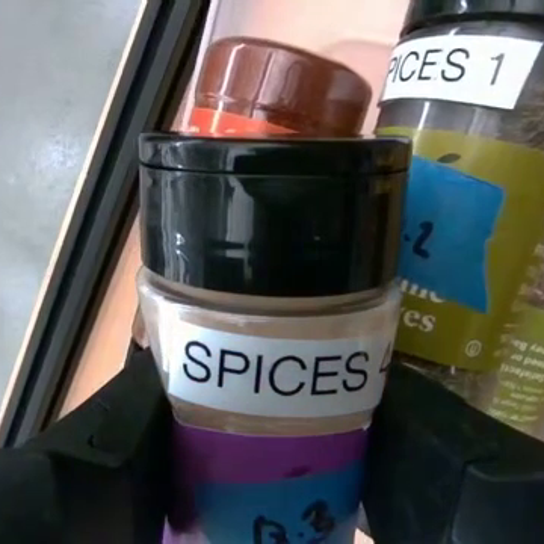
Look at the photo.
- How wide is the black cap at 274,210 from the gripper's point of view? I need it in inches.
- ~0.8 in.
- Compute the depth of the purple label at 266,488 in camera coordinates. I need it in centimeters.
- ~7.2 cm.
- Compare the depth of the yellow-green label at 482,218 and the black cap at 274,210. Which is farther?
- The yellow-green label.
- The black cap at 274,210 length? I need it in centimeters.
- ~3.7 cm.
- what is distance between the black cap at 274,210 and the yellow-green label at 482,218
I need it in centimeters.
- ~5.5 cm.
